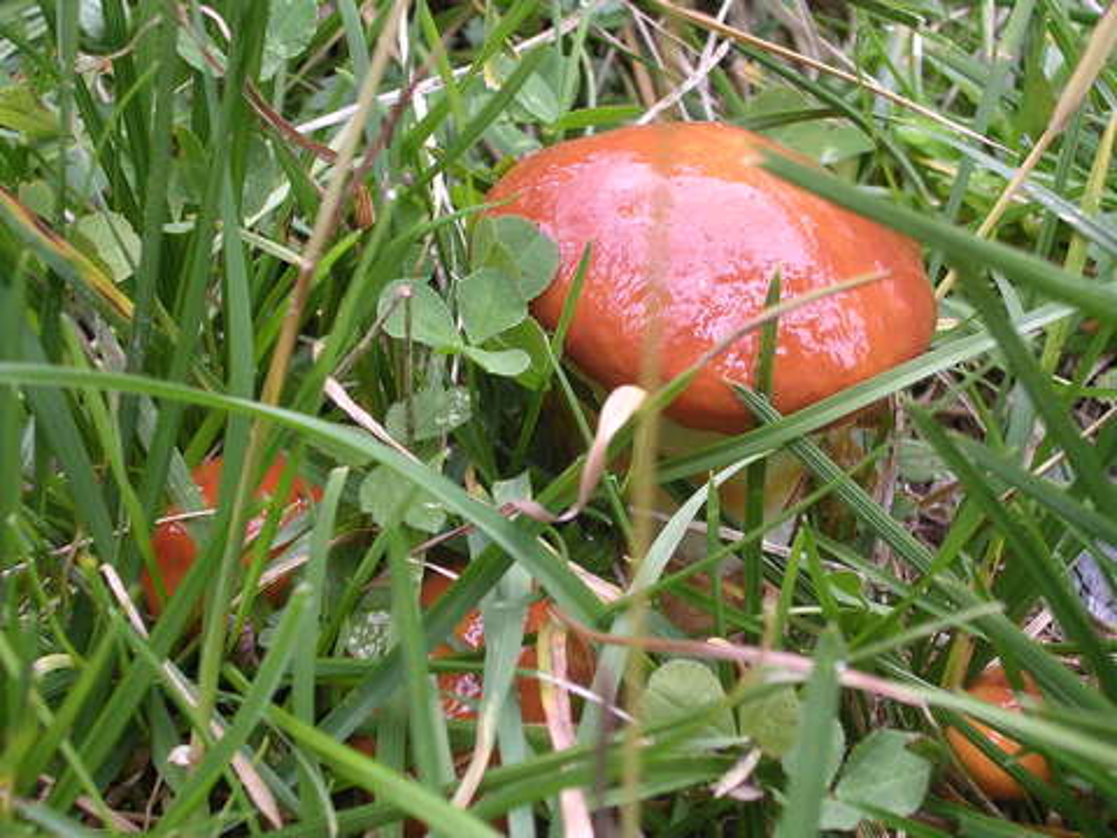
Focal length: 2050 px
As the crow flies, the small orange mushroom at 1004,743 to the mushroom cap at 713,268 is 8.7 cm.
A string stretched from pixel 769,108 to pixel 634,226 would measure 11.8 cm.
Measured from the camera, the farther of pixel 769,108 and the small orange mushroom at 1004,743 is pixel 769,108.
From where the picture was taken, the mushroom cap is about 32.3 cm away.
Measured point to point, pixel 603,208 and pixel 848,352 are 4.6 cm apart.
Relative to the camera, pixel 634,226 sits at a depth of 32.8 cm.
